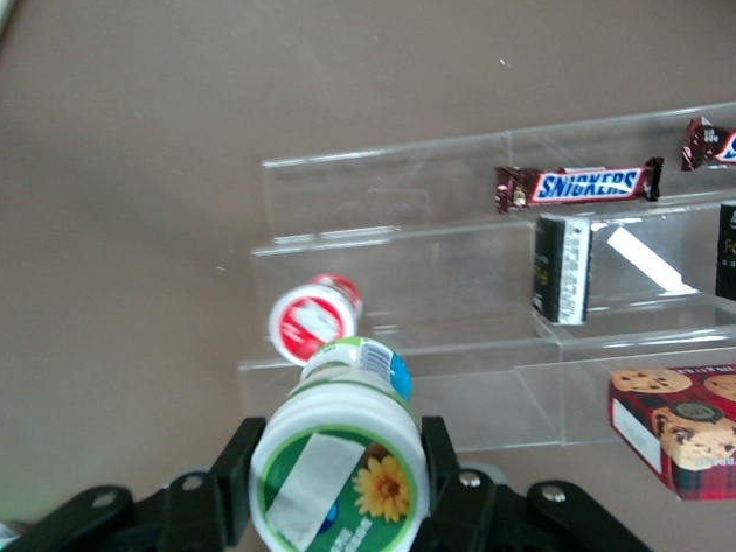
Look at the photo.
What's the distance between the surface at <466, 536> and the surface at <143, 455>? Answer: My estimate is 53.7 cm.
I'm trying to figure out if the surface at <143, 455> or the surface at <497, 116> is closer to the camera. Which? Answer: Looks like the surface at <497, 116>.
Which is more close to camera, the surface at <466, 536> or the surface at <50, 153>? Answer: The surface at <466, 536> is nearer.
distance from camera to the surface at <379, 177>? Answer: I'd say 44.8 cm.
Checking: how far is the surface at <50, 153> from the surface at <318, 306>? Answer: Roughly 37.7 cm in a straight line.
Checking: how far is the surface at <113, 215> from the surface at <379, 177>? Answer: ~28.2 cm
